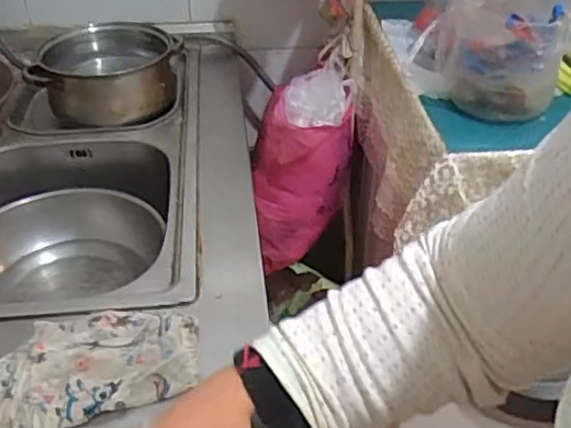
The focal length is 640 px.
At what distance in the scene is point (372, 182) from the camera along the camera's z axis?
1.327m

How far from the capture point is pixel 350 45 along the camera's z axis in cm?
122.3

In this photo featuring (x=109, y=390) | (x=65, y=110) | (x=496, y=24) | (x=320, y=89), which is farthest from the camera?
(x=320, y=89)

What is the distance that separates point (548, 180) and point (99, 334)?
0.524m

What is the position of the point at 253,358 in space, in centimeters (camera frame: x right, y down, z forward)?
(-2.0, 8.9, 39.3)

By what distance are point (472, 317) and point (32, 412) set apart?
452 mm

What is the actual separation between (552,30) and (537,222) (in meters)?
0.636

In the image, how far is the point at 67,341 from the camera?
2.221ft

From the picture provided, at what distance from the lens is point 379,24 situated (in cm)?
125.8

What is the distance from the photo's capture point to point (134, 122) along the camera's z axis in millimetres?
1159

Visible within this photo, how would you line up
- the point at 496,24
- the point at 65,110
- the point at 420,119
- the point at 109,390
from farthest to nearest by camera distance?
the point at 65,110 > the point at 420,119 > the point at 496,24 > the point at 109,390

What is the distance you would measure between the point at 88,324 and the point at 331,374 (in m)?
0.411

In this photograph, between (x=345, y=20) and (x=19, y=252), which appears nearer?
(x=19, y=252)

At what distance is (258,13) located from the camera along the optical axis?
1275 millimetres

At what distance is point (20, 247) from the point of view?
106.3cm

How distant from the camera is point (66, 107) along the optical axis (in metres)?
1.108

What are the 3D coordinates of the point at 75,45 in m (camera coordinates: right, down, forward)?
(-0.402, -0.322, 1.223)

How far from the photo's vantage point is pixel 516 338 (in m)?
0.358

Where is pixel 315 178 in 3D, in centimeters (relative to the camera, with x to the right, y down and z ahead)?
(5.9, -7.0, 125.6)

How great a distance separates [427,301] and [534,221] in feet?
0.341

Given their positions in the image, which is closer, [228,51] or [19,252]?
[19,252]

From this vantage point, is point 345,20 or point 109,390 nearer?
point 109,390

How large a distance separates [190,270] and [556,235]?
56.4 cm
